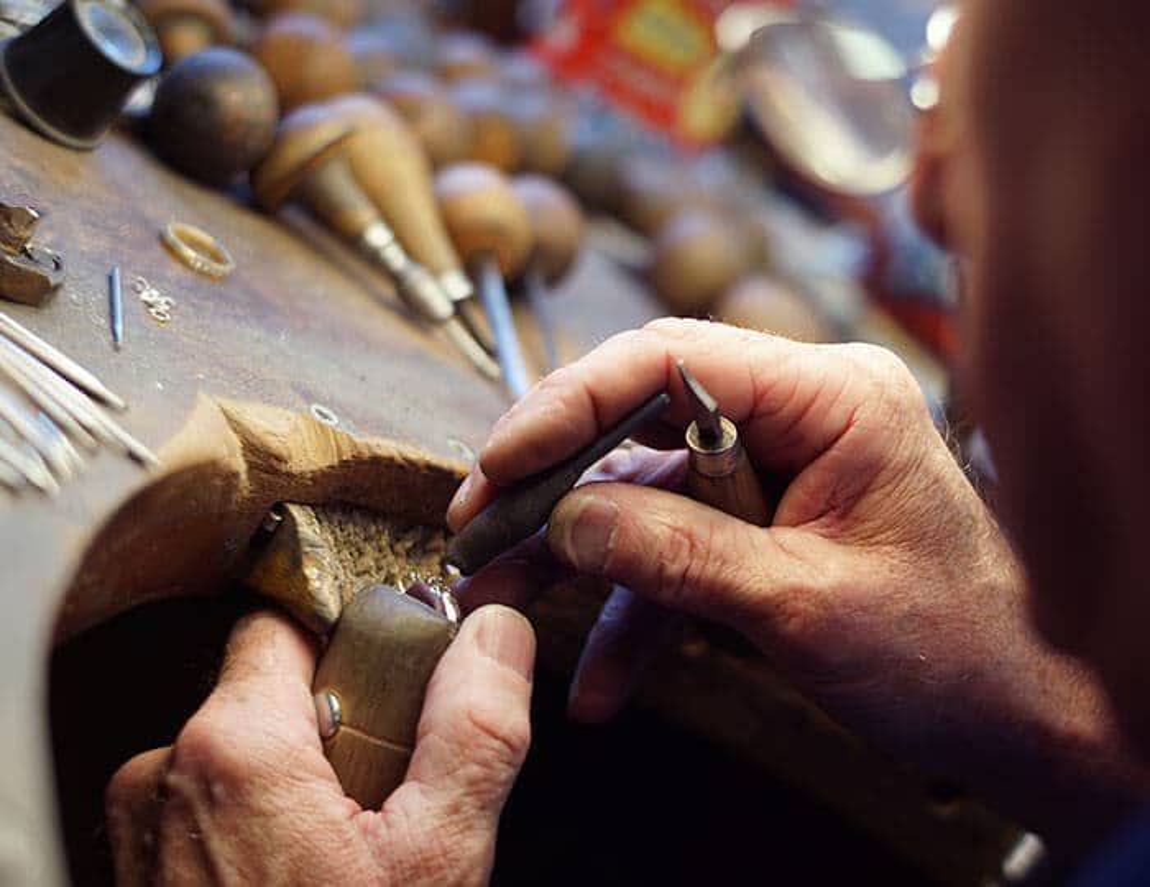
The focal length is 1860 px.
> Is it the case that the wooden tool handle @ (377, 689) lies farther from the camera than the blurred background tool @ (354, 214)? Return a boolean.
False
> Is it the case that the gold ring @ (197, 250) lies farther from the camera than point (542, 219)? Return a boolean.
False
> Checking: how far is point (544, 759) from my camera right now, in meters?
0.574
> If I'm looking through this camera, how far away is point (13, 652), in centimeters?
33.9
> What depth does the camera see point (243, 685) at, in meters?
0.415
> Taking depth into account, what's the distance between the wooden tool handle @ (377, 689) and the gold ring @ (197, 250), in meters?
0.151
